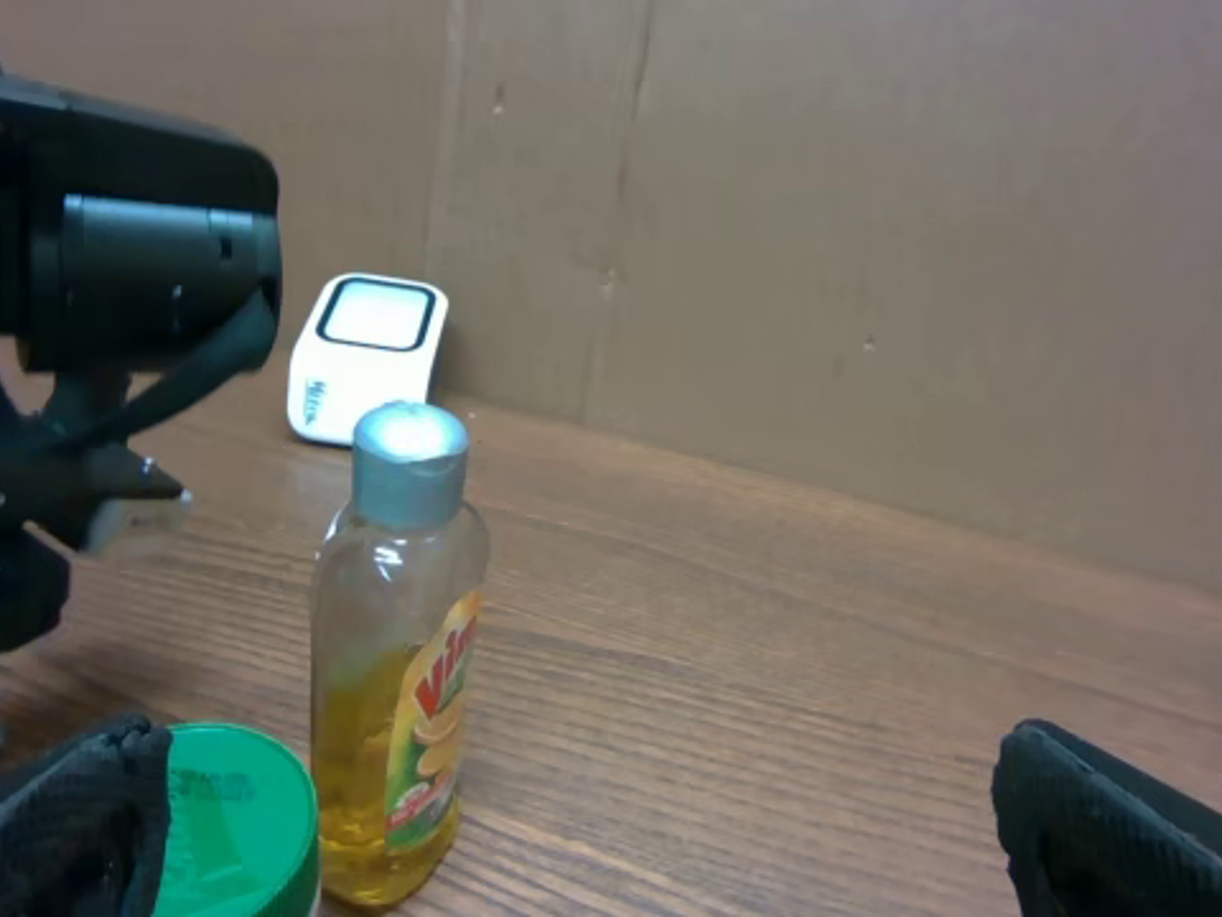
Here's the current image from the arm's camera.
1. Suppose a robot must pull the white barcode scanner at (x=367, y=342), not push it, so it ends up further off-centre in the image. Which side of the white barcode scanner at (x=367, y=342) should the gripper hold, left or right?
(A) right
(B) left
B
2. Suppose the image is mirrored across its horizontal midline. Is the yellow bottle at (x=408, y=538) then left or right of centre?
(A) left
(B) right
A
